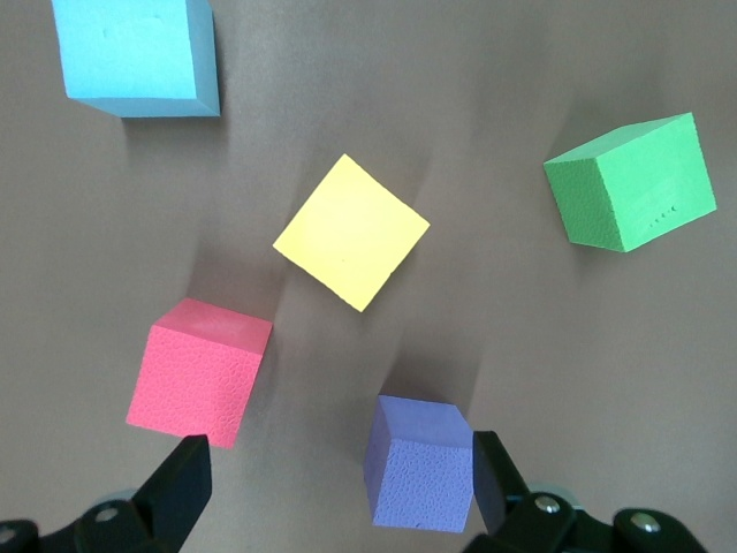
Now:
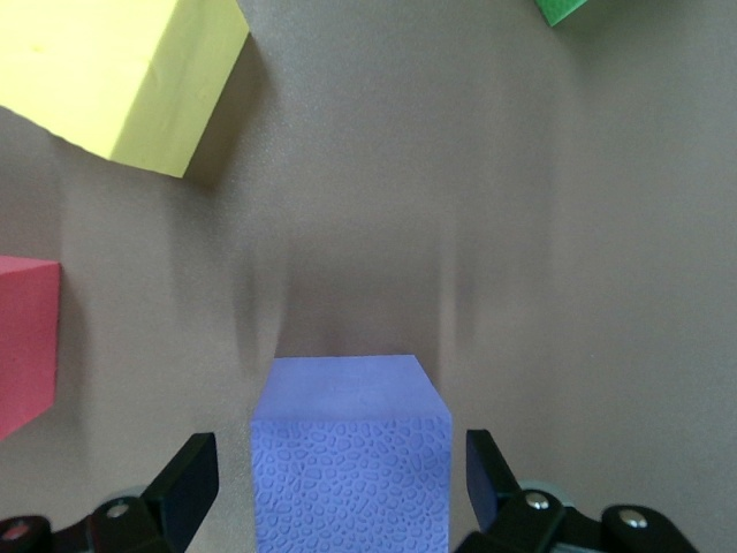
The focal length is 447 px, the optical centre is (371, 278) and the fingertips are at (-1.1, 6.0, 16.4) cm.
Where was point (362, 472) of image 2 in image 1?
[437, 470]
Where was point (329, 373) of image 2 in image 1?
[415, 412]
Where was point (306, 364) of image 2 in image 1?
[400, 403]
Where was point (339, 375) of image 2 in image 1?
[420, 414]
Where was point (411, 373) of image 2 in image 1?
[458, 419]
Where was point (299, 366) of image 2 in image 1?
[397, 404]
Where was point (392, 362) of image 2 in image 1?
[445, 409]
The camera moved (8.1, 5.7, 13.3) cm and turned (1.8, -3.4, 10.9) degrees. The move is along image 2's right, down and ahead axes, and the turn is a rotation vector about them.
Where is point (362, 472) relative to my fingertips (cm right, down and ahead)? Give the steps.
In image 1: (437, 470)
Lens distortion: small
With the camera's turn undone = (437, 470) rotated by (-1.8, 3.4, -10.9) degrees = (503, 470)
Disparity in x = 503 − 362 = 141 px
Pixels from centre = 503 − 371 = 132 px
Depth = (focal length × move right − pixels from centre × move ahead) / disparity = (447 × 8.1 − 132 × 13.3) / 141 = (3620.7 − 1755.6) / 141 = 1865.1 / 141 = 13.2 cm
Right of the camera = (x − centre x) × depth / focal length = (362 − 371) × 13.2 / 447 = -0.3 cm
Down from the camera = (y − centre y) × depth / focal length = (472 − 278) × 13.2 / 447 = 5.7 cm
From the fingertips = (right, down, depth) − fingertips = (-0.3, 5.7, 13.2) − (-1.1, 6.0, 16.4) = (0.8, -0.3, -3.2) cm
Between the fingers? maybe
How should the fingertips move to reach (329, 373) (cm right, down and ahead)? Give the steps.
In image 1: (415, 412)
Lens distortion: small
With the camera's turn undone = (415, 412) rotated by (-1.8, 3.4, -10.9) degrees = (469, 415)
Disparity in x = 469 − 329 = 140 px
Pixels from centre = 469 − 371 = 98 px
Depth = (focal length × move right − pixels from centre × move ahead) / disparity = (447 × 8.1 − 98 × 13.3) / 140 = (3620.7 − 1303.4) / 140 = 2317.3 / 140 = 16.6 cm
Right of the camera = (x − centre x) × depth / focal length = (329 − 371) × 16.6 / 447 = -1.6 cm
Down from the camera = (y − centre y) × depth / focal length = (373 − 278) × 16.6 / 447 = 3.5 cm
From the fingertips = (right, down, depth) − fingertips = (-1.6, 3.5, 16.6) − (-1.1, 6.0, 16.4) = (-0.5, -2.5, 0.2) cm
Between the fingers? no
